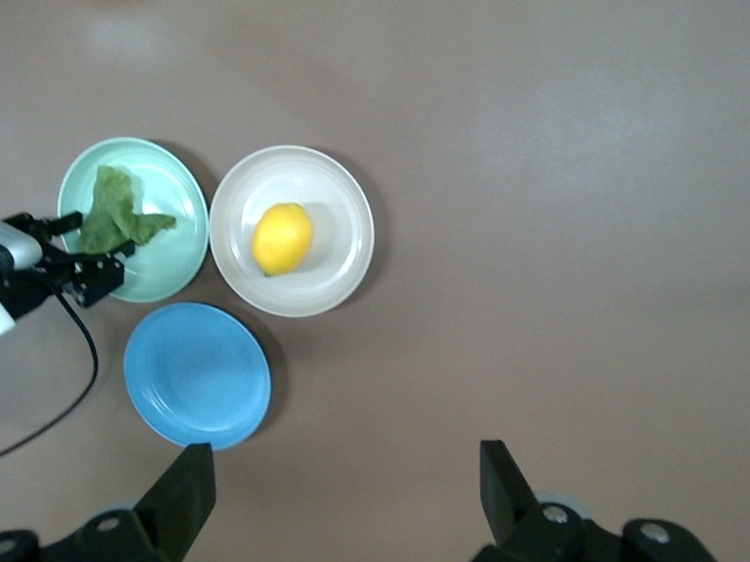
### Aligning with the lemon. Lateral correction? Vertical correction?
Left: 8.8cm, then up: 7.1cm

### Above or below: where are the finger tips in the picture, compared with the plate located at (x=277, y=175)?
Below

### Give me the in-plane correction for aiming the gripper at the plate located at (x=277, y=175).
Left: 10.4cm, then up: 14.3cm

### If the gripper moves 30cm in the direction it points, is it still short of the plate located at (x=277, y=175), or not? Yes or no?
Yes

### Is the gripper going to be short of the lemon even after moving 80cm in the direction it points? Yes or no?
No

